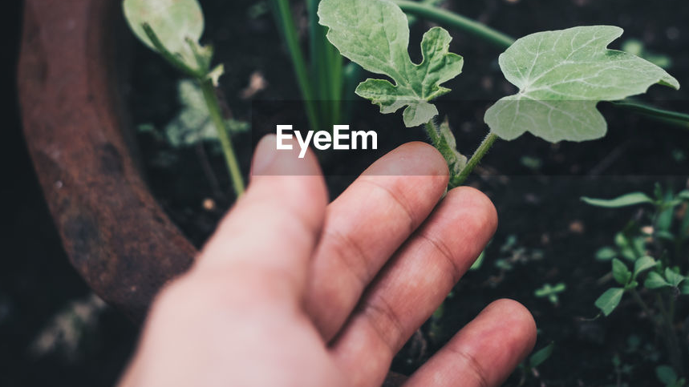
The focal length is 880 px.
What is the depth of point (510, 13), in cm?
40.0
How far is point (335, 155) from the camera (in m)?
0.346
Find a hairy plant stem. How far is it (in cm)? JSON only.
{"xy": [222, 135], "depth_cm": 31.6}
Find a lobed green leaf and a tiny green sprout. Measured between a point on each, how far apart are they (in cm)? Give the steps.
Lobed green leaf: at (568, 83), depth ~ 25.1 cm
Tiny green sprout: at (527, 63), depth ~ 26.2 cm
Offset across the image ~ 1.2 cm
Depth offset = 26.2 - 25.1 = 1.1 cm
Total distance = sqrt(offset across the image**2 + depth offset**2) = sqrt(1.2**2 + 1.1**2) = 1.6 cm
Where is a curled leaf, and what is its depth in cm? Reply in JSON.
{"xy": [391, 54], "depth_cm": 26.5}
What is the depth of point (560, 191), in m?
0.349
